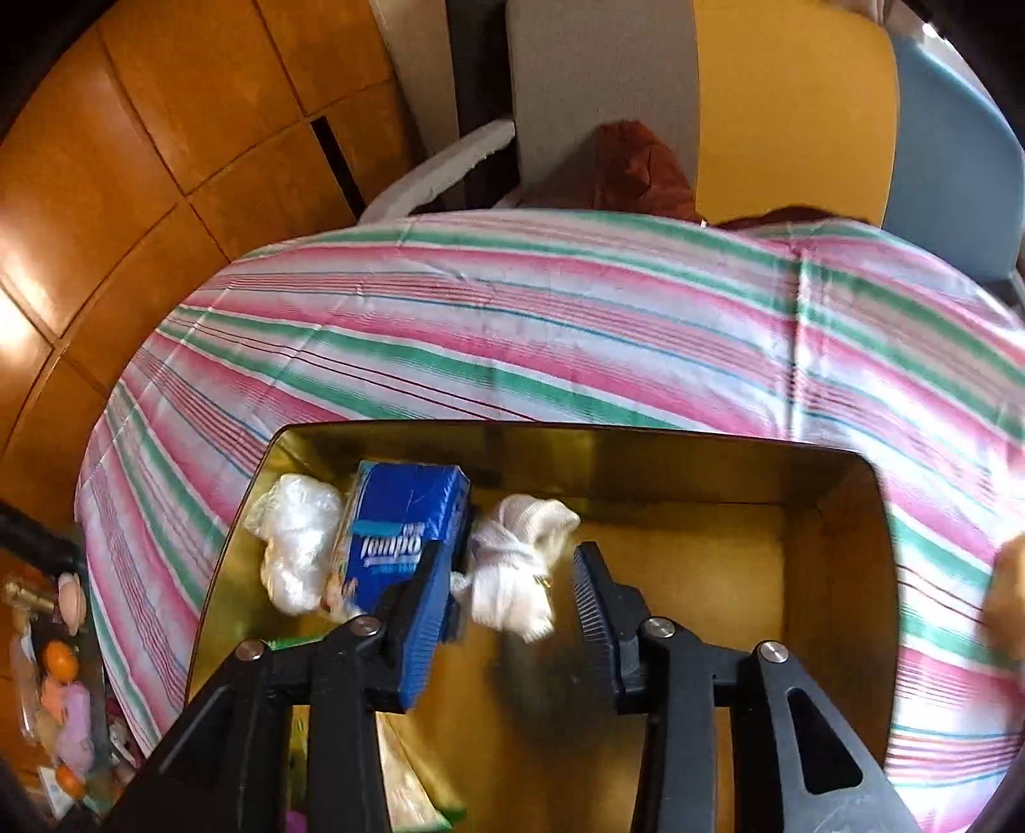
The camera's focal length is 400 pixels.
**Question:** How far does the camera sit from the tissue pack at [401, 532]? Spell it out.
**Answer:** Fifteen centimetres

**Question:** I'm about to grab the cloth knot at [513, 571]. How wide is it? Spell it out.
**Answer:** Three centimetres

**Question:** The cloth knot at [513, 571] vs the table at [513, 334], which is nearer the lens?
**Answer:** The cloth knot

